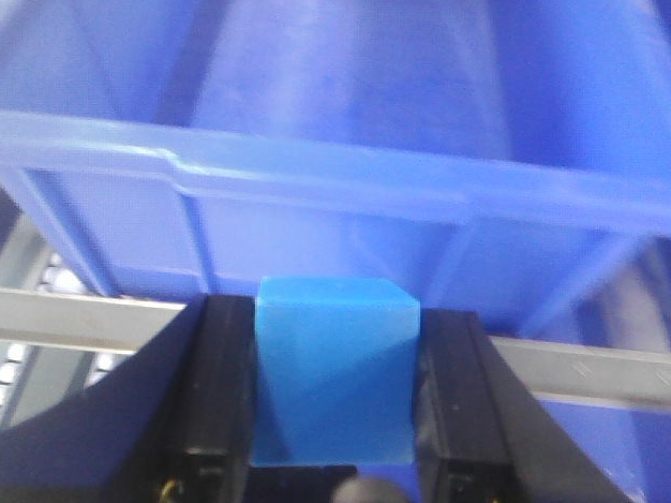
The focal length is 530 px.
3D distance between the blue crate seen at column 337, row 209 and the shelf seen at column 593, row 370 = 24.3 centimeters.
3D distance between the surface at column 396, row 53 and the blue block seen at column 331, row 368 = 47.1 centimeters.
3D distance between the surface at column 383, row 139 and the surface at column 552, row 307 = 20.8 centimeters.
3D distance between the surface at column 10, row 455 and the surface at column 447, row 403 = 6.0 centimeters.
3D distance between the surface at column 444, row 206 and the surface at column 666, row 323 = 24.8 centimeters.
